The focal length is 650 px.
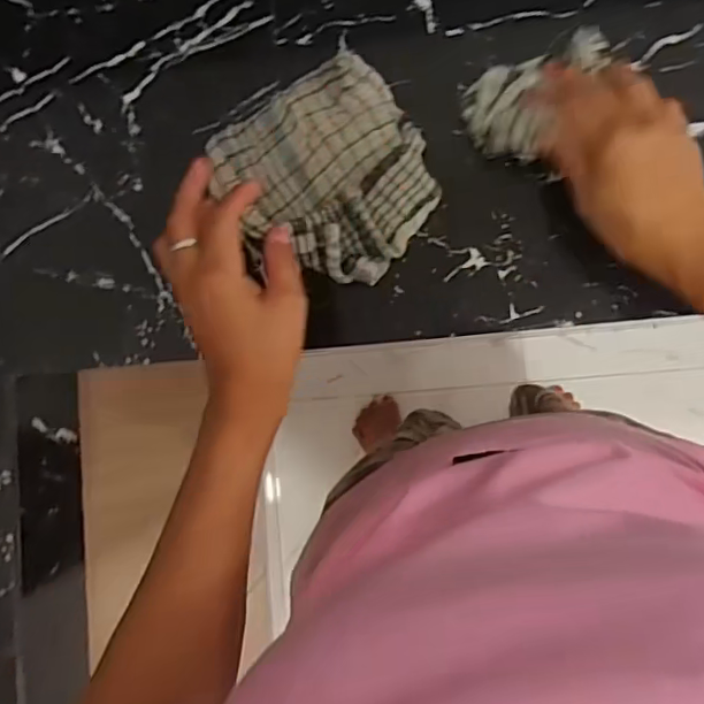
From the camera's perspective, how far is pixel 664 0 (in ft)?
1.434

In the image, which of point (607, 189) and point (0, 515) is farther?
point (0, 515)

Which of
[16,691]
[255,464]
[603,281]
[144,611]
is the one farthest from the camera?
[16,691]

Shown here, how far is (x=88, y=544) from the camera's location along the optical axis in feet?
1.930

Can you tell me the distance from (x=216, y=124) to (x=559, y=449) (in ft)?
1.097

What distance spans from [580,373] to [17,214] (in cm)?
101.4

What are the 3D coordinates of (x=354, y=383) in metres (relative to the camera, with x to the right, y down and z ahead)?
(0.006, 0.060, 1.258)

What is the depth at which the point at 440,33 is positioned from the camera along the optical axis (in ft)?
1.497

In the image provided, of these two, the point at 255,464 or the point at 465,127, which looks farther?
the point at 465,127

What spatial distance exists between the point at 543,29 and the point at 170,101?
27.8 cm

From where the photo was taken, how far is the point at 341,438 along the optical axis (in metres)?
1.263

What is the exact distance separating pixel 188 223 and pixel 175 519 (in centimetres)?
17.2

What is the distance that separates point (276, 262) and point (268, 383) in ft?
0.243

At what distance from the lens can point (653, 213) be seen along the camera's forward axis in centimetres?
36.6

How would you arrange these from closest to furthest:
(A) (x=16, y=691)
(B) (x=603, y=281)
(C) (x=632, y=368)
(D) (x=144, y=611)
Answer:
(D) (x=144, y=611) → (B) (x=603, y=281) → (A) (x=16, y=691) → (C) (x=632, y=368)

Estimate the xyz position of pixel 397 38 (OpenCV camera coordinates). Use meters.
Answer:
(0.033, -0.227, 0.459)

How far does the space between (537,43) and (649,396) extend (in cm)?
91.4

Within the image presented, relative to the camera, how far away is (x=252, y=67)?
18.75 inches

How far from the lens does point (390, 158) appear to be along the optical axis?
436mm

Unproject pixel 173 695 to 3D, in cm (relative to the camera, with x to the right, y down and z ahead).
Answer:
(-8.4, 16.1, 31.8)

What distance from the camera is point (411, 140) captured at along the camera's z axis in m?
0.435

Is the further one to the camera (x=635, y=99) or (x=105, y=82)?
(x=105, y=82)

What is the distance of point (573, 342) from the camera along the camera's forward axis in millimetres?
1233
